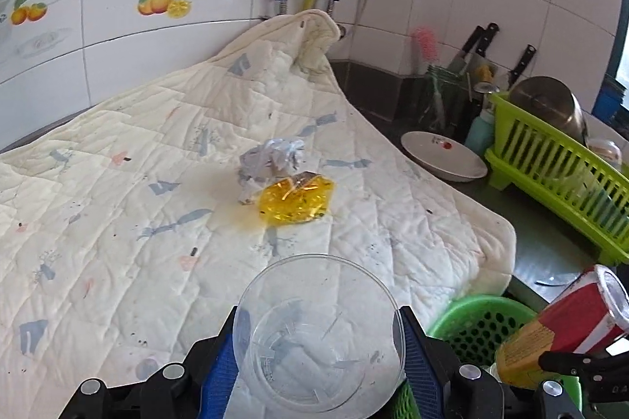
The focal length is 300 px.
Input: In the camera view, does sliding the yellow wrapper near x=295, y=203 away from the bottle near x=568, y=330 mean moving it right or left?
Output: Left.
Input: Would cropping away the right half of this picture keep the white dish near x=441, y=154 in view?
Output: No.
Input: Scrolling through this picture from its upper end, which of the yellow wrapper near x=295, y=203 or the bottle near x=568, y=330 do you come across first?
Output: The yellow wrapper.
